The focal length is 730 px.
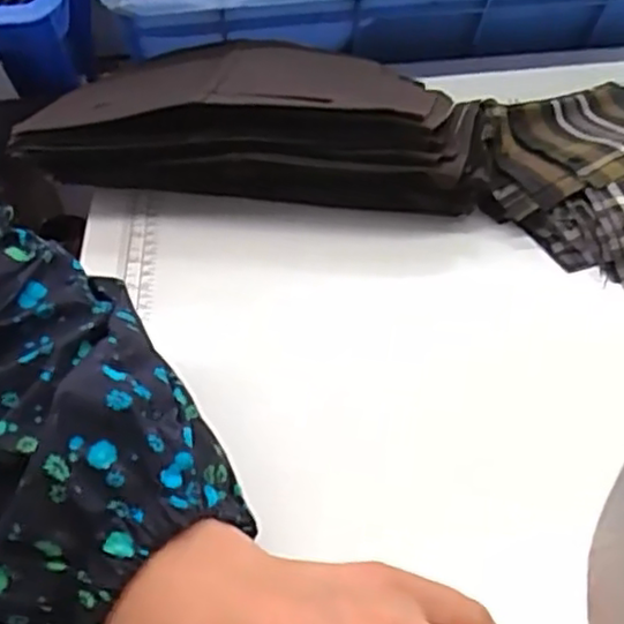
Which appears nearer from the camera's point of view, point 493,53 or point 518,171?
point 518,171

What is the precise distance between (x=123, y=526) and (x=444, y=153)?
0.306 meters

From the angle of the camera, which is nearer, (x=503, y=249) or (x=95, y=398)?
(x=95, y=398)

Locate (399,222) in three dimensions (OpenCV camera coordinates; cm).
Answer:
(5.8, -6.0, 47.7)

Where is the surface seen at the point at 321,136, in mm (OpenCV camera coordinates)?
(6, -110, 451)

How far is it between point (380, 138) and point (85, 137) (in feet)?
0.605

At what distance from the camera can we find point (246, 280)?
1.477ft

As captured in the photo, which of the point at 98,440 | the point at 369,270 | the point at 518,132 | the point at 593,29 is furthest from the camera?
the point at 593,29

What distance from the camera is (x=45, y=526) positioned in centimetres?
24.1

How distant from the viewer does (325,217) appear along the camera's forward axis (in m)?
0.482

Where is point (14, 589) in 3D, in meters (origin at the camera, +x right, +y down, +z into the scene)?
(-0.097, 0.090, 0.244)

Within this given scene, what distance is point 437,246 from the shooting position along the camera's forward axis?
1.493 ft

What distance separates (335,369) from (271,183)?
4.96 inches

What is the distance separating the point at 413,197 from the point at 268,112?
107 mm

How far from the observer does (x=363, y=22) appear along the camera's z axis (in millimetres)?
621

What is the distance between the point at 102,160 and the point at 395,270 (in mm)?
198

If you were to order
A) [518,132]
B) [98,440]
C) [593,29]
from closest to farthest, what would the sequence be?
[98,440]
[518,132]
[593,29]

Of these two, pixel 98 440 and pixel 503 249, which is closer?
pixel 98 440

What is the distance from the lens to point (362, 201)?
0.479 m

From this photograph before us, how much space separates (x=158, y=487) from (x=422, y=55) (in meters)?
0.534

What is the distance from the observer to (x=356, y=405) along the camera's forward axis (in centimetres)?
47.0

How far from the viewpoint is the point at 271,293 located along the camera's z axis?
448 millimetres

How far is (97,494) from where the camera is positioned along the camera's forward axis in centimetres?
24.7
